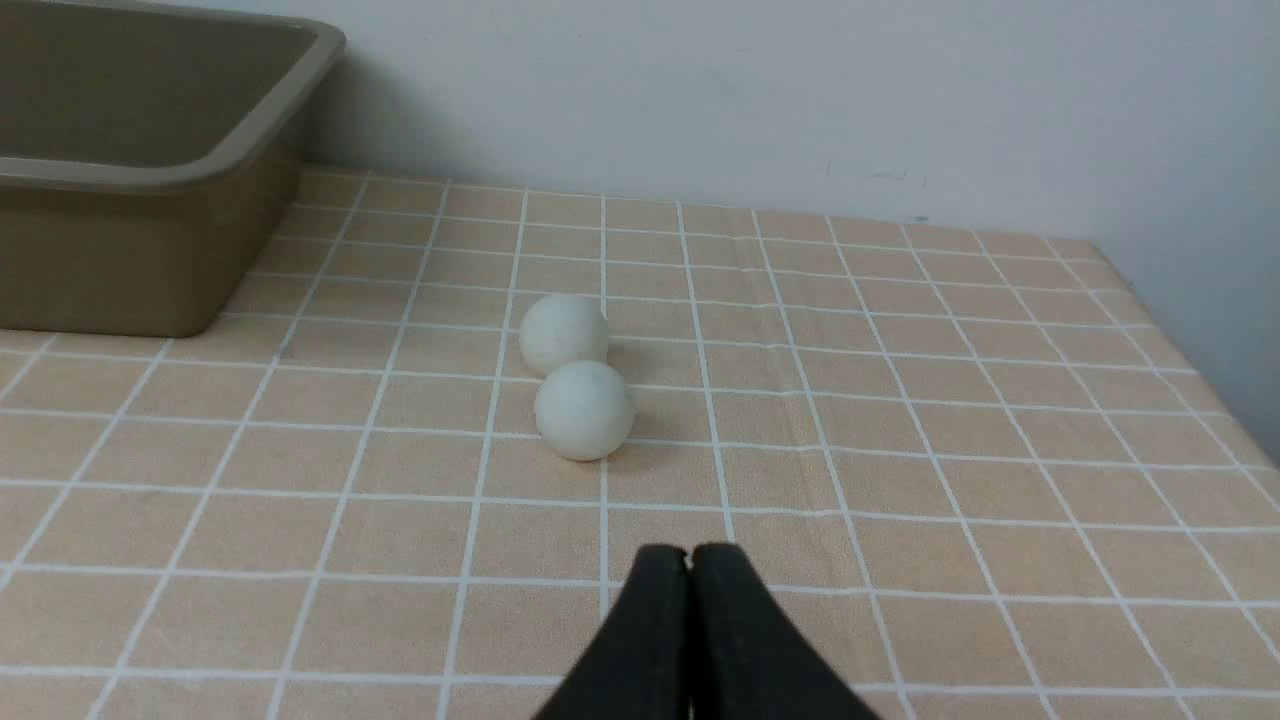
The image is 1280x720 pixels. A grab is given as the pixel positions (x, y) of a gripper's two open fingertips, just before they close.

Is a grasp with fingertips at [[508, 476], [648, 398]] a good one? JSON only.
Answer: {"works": true}

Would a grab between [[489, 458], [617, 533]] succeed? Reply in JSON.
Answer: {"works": false, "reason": "misses"}

